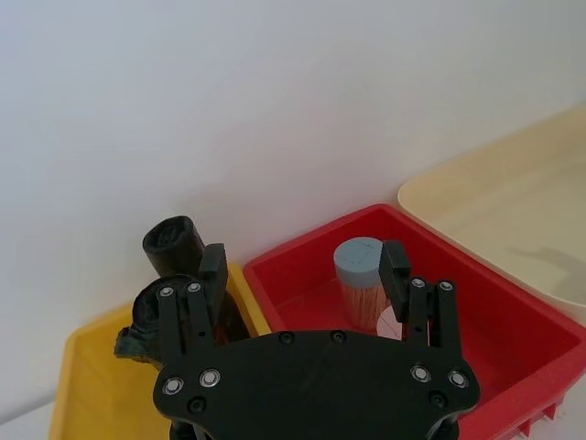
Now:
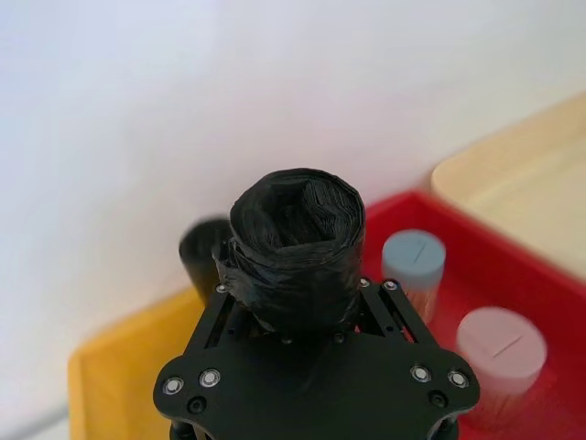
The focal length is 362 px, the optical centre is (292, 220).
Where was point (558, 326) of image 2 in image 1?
[498, 325]
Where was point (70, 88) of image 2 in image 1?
[66, 118]
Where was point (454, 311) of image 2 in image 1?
hidden
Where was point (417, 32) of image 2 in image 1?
[368, 63]
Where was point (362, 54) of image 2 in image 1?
[314, 83]
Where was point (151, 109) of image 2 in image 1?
[129, 133]
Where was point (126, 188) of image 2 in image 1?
[111, 195]
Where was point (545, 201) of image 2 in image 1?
[523, 214]
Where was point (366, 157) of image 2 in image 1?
[330, 172]
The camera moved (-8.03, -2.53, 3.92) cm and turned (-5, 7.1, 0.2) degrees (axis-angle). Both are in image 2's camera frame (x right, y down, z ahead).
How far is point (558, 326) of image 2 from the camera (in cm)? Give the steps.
Match in image 1: (498, 325)
Lens distortion: small
Without the rotation = (498, 325) rotated by (5, -7.1, -0.2) degrees = (439, 286)
Disparity in x = 439 - 558 = -119 px
Pixels from centre = 439 - 292 = 147 px
Depth = (focal length * move right - pixels from centre * move ahead) / disparity = (362 * (-8.03) - 147 * 3.92) / (-119) = (-2906.86 - 576.24) / (-119) = -3483.1 / (-119) = 29.3 cm
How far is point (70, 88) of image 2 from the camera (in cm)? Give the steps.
Match in image 1: (66, 118)
Lens distortion: small
Without the rotation = (66, 118) rotated by (5, -7.1, -0.2) degrees = (-11, 72)
Disparity in x = -11 - 70 = -81 px
Pixels from centre = -11 - 292 = -303 px
Depth = (focal length * move right - pixels from centre * move ahead) / disparity = (362 * (-8.03) - (-303) * 3.92) / (-81) = (-2906.86 - (-1187.76)) / (-81) = -1719.1 / (-81) = 21.2 cm
